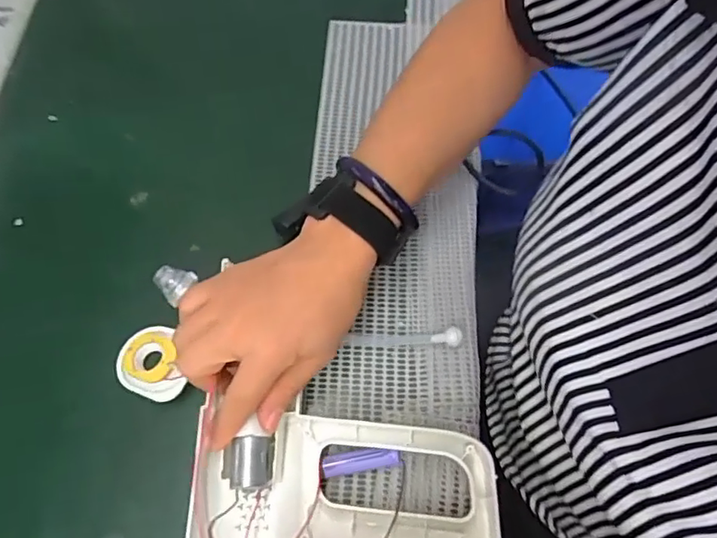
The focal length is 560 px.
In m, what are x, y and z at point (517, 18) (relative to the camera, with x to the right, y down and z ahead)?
(0.096, -0.151, 0.339)

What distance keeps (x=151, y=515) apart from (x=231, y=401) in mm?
105

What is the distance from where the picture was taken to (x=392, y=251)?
1.157 feet

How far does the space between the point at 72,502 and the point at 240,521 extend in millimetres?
112

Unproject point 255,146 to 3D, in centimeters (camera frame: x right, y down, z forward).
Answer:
(-9.7, -11.5, 52.1)

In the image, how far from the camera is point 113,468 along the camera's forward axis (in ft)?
1.214

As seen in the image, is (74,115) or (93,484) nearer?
(93,484)

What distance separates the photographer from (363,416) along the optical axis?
376 mm

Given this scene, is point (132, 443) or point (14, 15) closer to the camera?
point (132, 443)

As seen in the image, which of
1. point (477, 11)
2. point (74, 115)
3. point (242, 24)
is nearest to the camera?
point (477, 11)

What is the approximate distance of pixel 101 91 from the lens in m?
0.493

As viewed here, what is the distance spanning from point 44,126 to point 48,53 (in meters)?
0.067

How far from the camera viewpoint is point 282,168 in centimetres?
52.2

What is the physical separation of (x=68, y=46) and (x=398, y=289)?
36.1 centimetres

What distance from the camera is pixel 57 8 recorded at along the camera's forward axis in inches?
19.09

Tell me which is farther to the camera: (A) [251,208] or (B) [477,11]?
(A) [251,208]

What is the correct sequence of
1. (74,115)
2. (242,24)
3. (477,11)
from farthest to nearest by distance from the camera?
(242,24)
(74,115)
(477,11)

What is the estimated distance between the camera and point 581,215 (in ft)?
1.057

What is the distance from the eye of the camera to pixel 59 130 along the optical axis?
0.469 meters

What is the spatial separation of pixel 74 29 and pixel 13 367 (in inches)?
11.81

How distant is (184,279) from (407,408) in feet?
0.564

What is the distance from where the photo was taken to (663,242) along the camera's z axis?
29.2 centimetres

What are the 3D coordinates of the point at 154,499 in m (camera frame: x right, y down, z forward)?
(-0.133, 0.150, 0.359)
